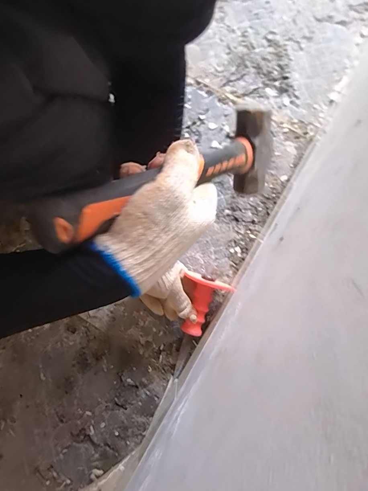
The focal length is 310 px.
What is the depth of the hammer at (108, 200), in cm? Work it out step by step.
Edge pixels: (37, 242), (272, 135)
Physical span across the view ~ 25.2 cm
Span in pixels = sqrt((272 - 37)**2 + (242 - 135)**2) = 258 px
Depth = focal length * physical span / span in pixels = 310 * 25.2 / 258 = 30.3 cm
